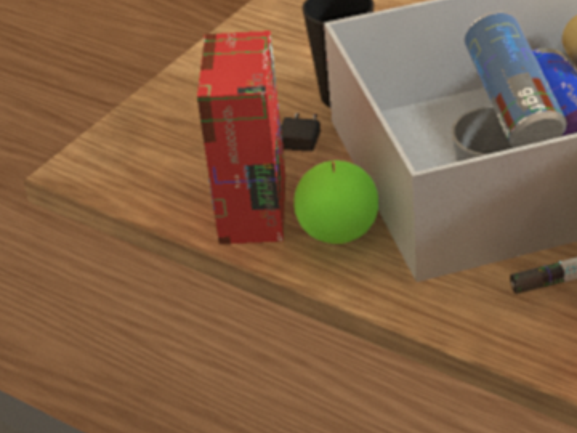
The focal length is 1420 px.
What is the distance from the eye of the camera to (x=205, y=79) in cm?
123.3

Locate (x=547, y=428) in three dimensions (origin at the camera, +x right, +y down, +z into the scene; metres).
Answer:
(0.428, 0.351, 2.338)

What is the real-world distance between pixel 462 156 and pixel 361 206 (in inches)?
4.11

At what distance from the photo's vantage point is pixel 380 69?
142.6cm

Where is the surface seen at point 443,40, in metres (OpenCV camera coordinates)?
(0.157, -0.178, 1.425)

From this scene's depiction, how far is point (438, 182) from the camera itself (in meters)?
1.194

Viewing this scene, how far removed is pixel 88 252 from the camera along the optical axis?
2787 mm

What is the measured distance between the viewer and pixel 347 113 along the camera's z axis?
4.512ft

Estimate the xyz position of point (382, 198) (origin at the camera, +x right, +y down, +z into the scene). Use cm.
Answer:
(8.7, -1.7, 131.3)

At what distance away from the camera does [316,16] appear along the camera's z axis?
1.452 m

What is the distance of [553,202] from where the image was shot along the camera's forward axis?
1.245m

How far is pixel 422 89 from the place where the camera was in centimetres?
145.5

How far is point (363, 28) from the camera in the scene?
4.559ft
